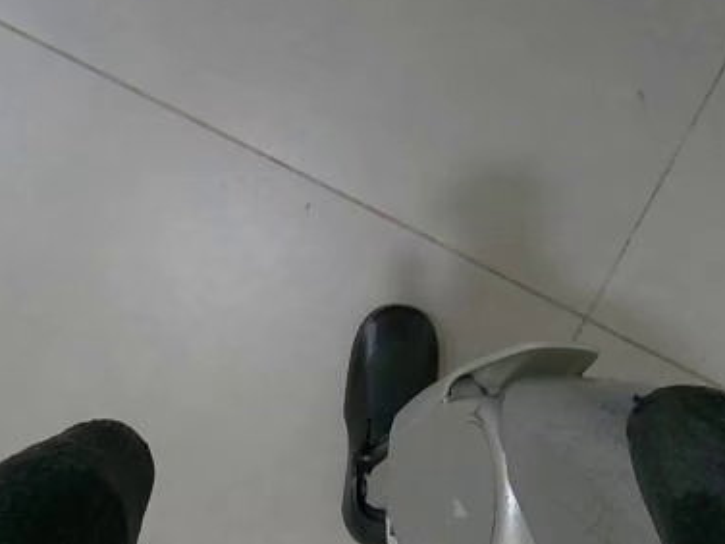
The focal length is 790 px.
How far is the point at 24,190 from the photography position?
594mm

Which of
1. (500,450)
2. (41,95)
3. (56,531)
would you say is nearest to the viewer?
(56,531)

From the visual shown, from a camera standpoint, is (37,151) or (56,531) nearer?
(56,531)

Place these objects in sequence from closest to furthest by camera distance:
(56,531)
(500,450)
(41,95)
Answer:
(56,531) → (500,450) → (41,95)

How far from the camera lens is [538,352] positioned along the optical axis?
293mm

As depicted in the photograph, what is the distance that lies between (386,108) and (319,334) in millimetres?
177

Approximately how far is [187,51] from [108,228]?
0.475 feet

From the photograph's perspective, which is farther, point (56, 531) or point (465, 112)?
point (465, 112)

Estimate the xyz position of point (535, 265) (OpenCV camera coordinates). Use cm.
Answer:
(13.1, -0.4, 60.6)

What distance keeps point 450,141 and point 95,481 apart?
53.9 cm

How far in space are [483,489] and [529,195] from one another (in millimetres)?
371

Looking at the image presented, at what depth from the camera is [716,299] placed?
61.1 cm

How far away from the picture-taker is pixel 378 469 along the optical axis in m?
0.547

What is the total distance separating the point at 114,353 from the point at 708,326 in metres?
0.462

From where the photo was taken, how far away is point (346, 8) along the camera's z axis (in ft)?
1.937

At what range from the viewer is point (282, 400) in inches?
24.03

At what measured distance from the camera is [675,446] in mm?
89

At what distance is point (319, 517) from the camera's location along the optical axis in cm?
62.1

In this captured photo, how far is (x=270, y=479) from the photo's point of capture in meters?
0.616

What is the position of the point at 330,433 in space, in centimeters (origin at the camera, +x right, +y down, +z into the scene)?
(-2.5, 12.8, 61.4)

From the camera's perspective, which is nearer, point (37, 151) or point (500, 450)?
point (500, 450)

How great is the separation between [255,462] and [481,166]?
288mm

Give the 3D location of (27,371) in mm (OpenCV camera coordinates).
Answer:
(-263, 78, 605)
